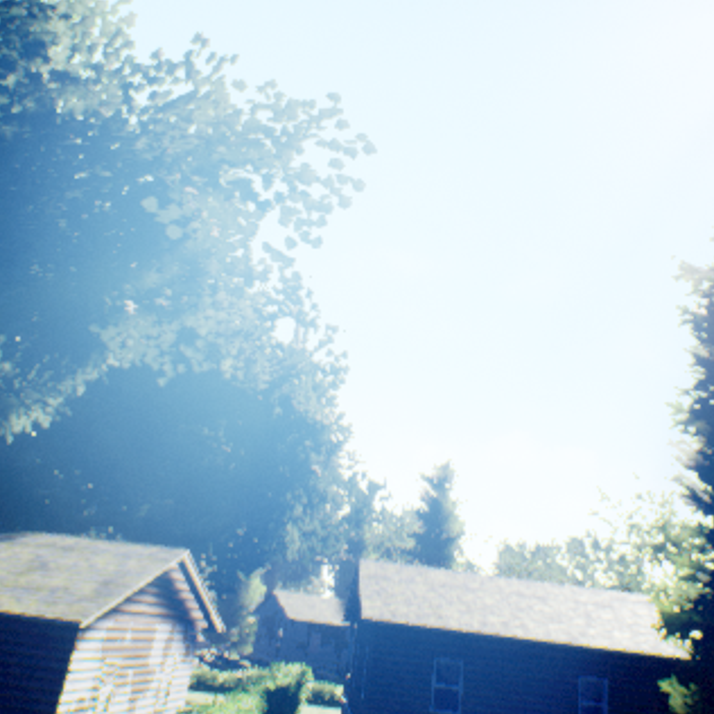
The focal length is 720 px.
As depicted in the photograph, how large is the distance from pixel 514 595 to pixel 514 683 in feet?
13.2

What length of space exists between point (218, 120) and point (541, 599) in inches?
878

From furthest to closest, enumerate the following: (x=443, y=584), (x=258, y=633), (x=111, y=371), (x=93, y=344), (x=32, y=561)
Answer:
(x=258, y=633)
(x=111, y=371)
(x=443, y=584)
(x=32, y=561)
(x=93, y=344)

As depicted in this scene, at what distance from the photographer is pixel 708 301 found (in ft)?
88.3

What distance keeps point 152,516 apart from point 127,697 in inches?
755

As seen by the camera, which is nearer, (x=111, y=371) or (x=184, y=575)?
(x=184, y=575)

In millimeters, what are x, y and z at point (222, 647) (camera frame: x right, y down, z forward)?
(-13183, 28084, 78908)

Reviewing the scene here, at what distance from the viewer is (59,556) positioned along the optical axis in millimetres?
23954

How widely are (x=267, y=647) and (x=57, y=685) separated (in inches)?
2293

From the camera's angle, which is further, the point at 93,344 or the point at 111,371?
the point at 111,371

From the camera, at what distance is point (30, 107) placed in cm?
1846

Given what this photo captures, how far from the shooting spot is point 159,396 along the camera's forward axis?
37305mm

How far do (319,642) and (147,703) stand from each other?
48264 mm

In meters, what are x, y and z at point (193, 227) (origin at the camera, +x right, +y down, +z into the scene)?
(-4.02, -3.35, 17.83)

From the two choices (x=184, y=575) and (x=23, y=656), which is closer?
(x=23, y=656)

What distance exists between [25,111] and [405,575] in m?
22.2

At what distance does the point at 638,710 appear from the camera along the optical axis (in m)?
26.4

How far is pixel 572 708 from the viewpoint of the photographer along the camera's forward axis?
2630 cm

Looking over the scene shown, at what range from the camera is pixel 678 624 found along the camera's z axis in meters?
24.2

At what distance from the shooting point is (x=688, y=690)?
2416cm

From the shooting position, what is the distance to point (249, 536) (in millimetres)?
46607

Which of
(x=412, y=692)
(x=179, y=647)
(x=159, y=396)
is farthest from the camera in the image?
(x=159, y=396)

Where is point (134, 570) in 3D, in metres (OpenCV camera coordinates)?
(-6.53, 6.06, 23.14)
